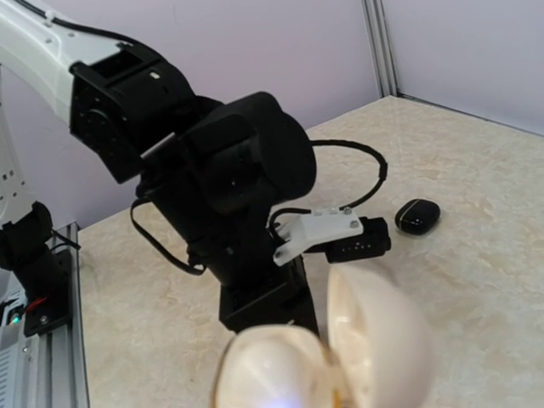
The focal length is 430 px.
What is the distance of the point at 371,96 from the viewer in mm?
976

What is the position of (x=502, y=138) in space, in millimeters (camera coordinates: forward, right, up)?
(628, 369, 104)

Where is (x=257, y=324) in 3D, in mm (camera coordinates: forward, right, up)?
(321, -8, -91)

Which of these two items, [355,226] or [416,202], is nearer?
[355,226]

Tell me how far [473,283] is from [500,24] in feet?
1.53

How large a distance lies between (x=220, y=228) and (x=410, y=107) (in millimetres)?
648

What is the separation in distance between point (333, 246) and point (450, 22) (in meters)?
0.60

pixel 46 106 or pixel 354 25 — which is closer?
pixel 46 106

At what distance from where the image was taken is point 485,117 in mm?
745

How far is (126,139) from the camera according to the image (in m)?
0.27

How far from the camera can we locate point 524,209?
0.47m

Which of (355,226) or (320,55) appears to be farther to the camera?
(320,55)

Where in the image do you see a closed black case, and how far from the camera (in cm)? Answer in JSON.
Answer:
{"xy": [418, 214], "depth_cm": 48.5}

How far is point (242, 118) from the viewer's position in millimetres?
247

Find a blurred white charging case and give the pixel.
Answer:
(272, 370)

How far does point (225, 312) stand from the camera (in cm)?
32.2

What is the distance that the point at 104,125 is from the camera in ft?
0.89

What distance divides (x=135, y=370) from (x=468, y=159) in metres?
0.53

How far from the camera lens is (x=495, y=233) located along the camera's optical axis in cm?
45.0
